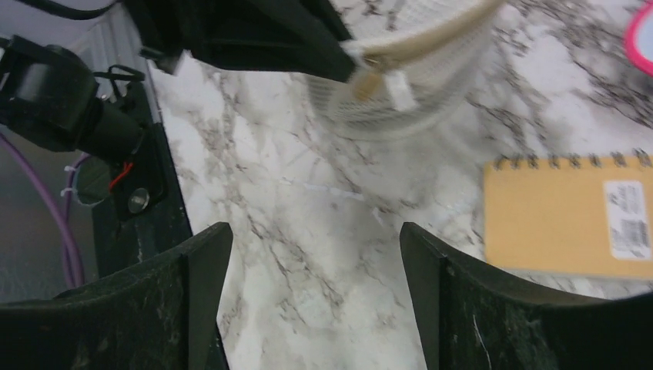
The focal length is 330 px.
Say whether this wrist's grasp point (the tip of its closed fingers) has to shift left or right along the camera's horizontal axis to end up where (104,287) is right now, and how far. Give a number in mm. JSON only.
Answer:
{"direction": "left", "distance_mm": 45}

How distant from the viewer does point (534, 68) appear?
272 mm

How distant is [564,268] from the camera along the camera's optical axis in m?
0.215

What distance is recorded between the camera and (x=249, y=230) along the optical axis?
321 millimetres

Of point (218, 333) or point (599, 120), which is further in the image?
point (218, 333)

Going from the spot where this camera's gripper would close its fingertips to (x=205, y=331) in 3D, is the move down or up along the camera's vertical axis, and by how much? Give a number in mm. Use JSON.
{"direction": "down", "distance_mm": 33}

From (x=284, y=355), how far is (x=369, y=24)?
0.836ft

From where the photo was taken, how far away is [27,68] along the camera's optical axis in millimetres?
288

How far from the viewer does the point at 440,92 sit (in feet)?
0.720

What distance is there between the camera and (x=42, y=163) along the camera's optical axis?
0.476 meters

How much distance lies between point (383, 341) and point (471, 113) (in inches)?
7.74

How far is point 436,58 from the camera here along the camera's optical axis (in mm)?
173

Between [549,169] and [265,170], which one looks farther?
[265,170]

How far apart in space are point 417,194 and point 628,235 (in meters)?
0.136

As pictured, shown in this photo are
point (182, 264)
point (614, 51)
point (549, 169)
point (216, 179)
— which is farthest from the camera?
point (216, 179)

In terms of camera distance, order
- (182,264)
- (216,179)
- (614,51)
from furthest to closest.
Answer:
(216,179), (614,51), (182,264)

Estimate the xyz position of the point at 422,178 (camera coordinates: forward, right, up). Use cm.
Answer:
(27.7, 7.7, 0.7)

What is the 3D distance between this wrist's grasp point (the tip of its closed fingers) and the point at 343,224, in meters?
0.142

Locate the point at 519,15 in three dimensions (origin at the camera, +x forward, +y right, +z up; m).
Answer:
(0.292, 0.168, 0.152)

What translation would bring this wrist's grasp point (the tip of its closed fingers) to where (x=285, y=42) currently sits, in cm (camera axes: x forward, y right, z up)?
(1.5, -1.5, 9.0)

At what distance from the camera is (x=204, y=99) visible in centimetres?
40.3

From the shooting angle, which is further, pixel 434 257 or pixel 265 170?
pixel 265 170

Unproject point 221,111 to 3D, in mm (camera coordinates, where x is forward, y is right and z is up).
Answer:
(386, -125, 88)

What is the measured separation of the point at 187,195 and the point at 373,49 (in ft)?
0.905

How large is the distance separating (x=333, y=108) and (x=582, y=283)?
207mm

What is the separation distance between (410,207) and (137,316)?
0.743 ft

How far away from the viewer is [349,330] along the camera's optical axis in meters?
0.260
